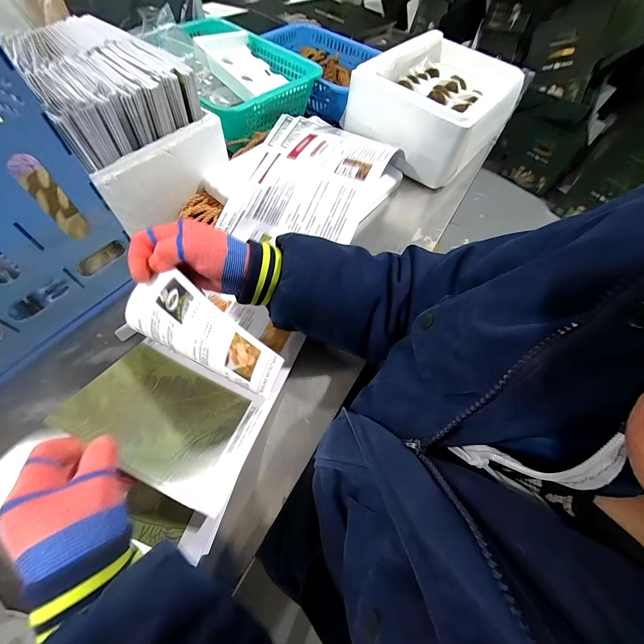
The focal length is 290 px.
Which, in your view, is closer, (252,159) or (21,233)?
(21,233)

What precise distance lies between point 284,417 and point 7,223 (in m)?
0.33

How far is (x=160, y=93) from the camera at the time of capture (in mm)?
374

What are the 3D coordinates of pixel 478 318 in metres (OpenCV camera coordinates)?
(0.105, -0.002, 0.195)

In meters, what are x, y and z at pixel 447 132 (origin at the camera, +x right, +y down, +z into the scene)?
(0.211, -0.319, 0.491)

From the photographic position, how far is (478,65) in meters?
0.59

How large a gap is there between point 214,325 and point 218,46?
63.3 centimetres

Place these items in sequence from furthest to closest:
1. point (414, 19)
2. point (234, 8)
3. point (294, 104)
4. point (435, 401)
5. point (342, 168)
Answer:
point (414, 19)
point (234, 8)
point (294, 104)
point (342, 168)
point (435, 401)

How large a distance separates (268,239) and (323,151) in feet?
0.58

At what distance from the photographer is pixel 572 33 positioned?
47.82 inches

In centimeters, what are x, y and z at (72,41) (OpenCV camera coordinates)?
(-34.8, -39.1, 40.6)

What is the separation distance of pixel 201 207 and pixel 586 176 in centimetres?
191.3

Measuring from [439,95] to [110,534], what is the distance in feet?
2.70

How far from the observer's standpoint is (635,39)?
3.738 feet

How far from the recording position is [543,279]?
174mm

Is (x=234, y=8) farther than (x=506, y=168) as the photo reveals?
No

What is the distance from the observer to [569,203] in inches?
60.63

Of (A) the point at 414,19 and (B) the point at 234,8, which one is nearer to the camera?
(B) the point at 234,8

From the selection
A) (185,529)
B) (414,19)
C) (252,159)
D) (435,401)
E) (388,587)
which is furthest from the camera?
(414,19)

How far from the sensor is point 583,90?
4.279ft

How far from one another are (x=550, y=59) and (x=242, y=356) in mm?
1924

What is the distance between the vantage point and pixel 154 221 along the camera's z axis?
0.45 metres

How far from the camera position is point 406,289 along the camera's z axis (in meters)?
0.33
